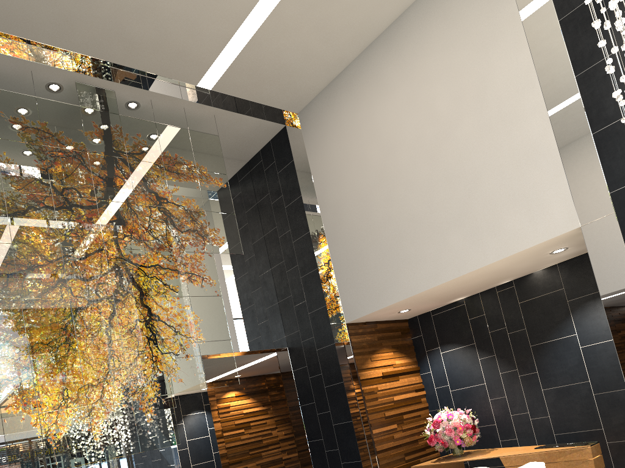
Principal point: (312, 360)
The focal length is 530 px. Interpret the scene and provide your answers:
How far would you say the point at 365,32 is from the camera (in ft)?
20.4

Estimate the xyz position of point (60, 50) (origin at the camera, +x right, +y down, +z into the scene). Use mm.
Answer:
(-2639, -3254, 5516)

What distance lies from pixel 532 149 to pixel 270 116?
3918 millimetres

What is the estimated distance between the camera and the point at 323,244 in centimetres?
741

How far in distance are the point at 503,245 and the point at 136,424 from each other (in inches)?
167

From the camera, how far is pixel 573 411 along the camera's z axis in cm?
627

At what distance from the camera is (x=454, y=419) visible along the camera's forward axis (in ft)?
22.0

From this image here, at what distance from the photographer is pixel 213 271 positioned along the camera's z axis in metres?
6.58

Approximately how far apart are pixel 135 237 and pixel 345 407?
3500mm

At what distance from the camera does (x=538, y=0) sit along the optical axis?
193 inches

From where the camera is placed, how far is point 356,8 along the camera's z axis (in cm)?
582

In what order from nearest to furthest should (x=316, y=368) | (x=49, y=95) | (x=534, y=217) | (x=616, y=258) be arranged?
(x=616, y=258), (x=534, y=217), (x=49, y=95), (x=316, y=368)

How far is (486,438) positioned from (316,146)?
4669mm

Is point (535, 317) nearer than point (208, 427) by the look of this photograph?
Yes

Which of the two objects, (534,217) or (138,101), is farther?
(138,101)

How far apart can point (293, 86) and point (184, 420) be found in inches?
182

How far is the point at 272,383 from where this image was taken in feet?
37.8

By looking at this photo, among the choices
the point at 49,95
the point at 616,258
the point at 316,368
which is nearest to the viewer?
the point at 616,258

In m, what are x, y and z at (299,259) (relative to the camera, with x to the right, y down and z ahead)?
(-0.20, -1.50, 7.83)

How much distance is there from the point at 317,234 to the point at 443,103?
95.4 inches

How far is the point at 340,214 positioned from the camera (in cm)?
710

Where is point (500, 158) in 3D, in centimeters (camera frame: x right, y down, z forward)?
(190, -204, 531)
